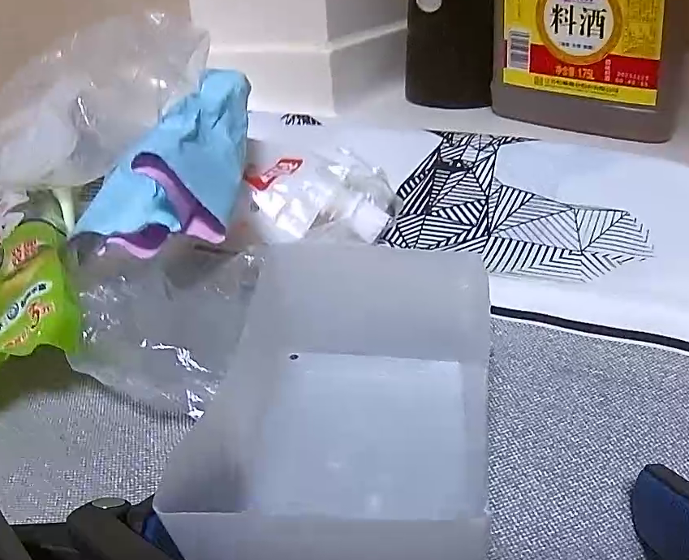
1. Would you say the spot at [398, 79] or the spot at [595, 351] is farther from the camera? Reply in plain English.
Between the spot at [398, 79] and the spot at [595, 351], the more distant from the lens is the spot at [398, 79].
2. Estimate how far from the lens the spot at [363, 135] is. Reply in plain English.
In camera coordinates, the spot at [363, 135] has a depth of 35.5 centimeters.
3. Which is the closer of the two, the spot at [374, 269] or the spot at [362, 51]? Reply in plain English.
Of the spot at [362, 51] and the spot at [374, 269], the one nearer the lens is the spot at [374, 269].
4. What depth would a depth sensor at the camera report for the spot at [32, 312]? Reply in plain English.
The depth of the spot at [32, 312] is 19.3 centimeters.
